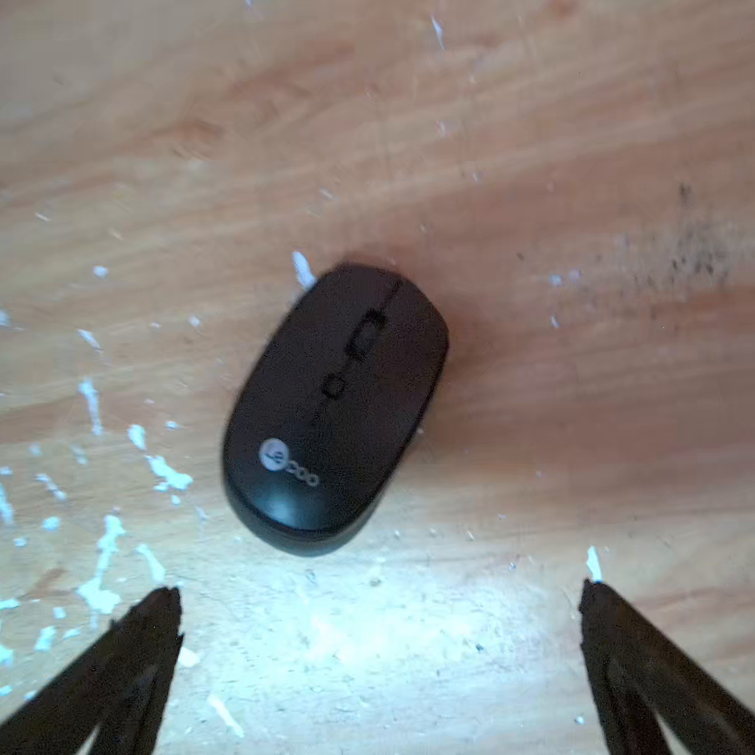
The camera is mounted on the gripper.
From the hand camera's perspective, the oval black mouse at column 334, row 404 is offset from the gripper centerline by 0.7 inches up.
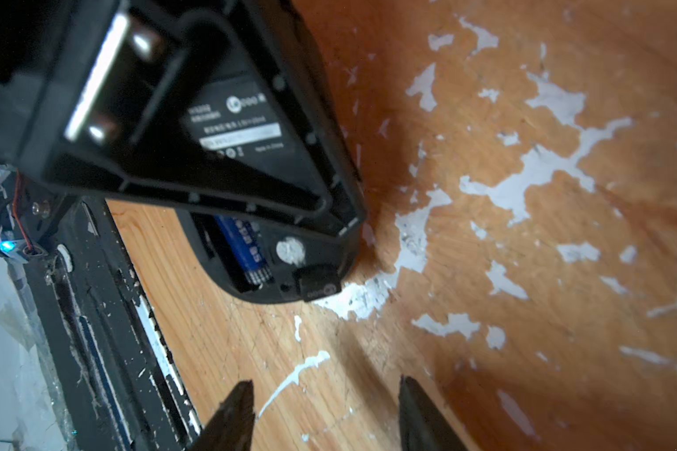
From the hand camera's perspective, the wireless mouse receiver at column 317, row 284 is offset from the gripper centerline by 1.0 inches up.
